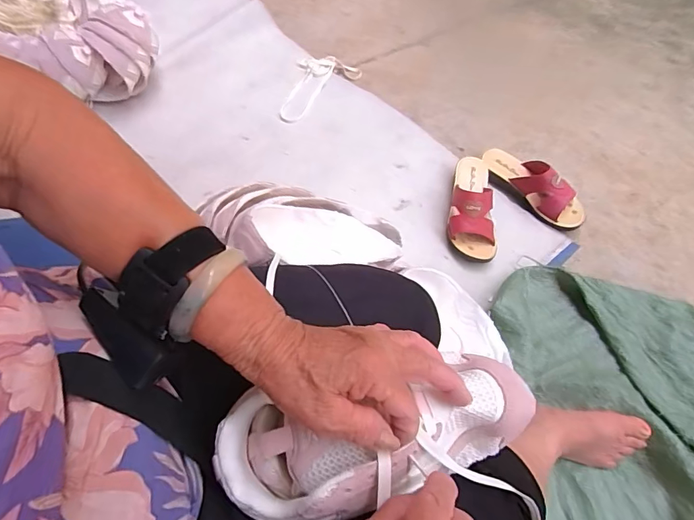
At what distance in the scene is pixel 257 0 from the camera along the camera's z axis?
1182 millimetres

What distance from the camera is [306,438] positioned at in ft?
0.969

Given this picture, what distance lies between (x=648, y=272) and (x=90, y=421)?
0.891 meters

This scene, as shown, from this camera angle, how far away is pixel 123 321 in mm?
278

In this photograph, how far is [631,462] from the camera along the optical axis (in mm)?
637

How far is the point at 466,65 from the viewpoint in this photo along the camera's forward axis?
3.675 feet

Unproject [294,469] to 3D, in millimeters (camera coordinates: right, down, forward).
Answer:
(-35, 141, 294)

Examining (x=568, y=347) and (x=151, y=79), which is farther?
(x=151, y=79)

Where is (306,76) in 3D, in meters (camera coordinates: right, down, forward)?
(-0.099, -0.450, 1.078)

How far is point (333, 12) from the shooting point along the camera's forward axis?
1.160 metres

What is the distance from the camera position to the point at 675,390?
2.261 feet

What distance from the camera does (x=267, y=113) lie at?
1.019m

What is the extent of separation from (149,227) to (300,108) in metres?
0.838

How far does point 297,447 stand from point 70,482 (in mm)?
129

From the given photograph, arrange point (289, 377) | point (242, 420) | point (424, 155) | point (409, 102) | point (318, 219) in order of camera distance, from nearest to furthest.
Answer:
point (289, 377), point (242, 420), point (318, 219), point (424, 155), point (409, 102)

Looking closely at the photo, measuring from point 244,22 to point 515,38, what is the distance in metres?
0.724

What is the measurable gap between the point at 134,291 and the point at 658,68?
4.315 ft

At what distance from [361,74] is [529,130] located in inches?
16.48

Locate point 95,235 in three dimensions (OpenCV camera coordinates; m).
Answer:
(-0.142, -0.014, 0.248)

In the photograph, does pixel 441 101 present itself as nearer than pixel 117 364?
No

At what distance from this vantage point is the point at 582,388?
675 millimetres

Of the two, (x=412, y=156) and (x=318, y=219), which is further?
(x=412, y=156)

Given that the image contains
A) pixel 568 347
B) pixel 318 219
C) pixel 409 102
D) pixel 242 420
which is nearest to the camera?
pixel 242 420
